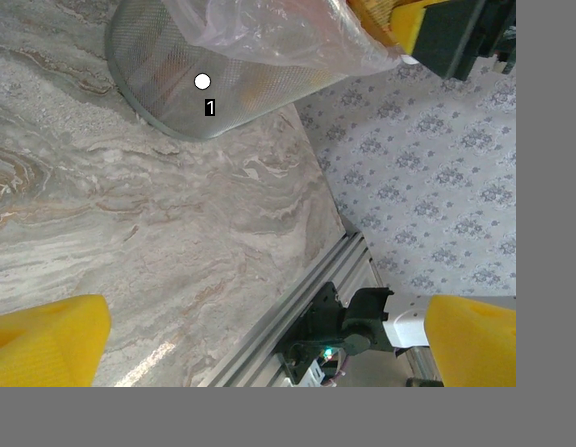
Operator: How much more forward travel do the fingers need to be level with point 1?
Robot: About 291 mm along the axis.
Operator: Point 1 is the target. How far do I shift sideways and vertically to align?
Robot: 69 mm to the left and 35 mm up, then it's aligned.
